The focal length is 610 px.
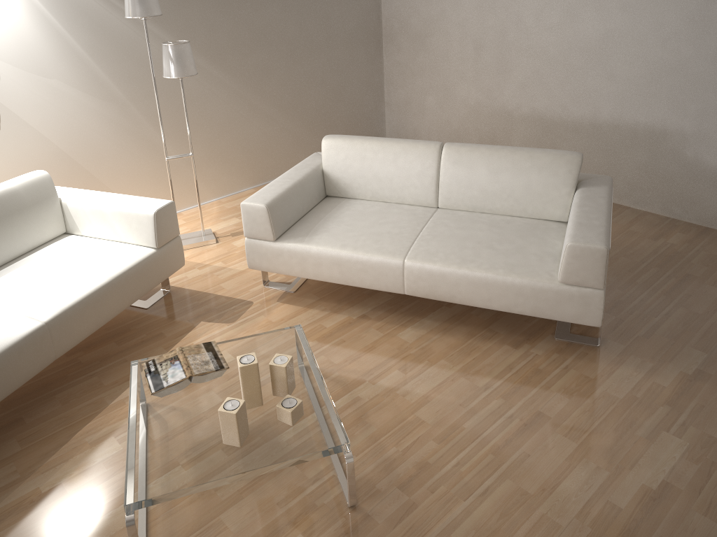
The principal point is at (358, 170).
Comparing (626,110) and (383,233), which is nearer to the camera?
(383,233)

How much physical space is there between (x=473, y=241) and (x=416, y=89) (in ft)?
8.81

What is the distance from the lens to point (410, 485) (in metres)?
2.13

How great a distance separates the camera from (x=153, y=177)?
172 inches

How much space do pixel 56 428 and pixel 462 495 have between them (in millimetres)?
1623

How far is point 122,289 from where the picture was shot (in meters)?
2.90

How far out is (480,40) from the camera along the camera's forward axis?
4817 mm

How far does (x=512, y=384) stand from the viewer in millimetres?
2592

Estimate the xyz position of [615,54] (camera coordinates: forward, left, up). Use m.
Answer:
(4.06, -1.70, 0.77)

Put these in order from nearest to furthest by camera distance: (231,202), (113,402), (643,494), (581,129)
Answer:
(643,494), (113,402), (581,129), (231,202)

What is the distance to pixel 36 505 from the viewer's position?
2.12 m

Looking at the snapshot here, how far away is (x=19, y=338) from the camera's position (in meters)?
2.43

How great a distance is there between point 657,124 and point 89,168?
12.2 ft

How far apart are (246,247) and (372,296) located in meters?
0.72

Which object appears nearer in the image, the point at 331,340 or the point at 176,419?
the point at 176,419

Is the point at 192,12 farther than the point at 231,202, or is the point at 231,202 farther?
the point at 231,202

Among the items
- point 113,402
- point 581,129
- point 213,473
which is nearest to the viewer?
point 213,473

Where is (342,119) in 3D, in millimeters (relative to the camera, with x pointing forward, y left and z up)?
(5467, 147, 458)

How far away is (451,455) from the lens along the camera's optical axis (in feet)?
7.37

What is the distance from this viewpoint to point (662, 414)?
239 cm

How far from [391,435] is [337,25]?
3.65m

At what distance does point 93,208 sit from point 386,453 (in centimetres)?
197

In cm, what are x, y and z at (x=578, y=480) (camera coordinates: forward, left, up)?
(212, -76, -107)
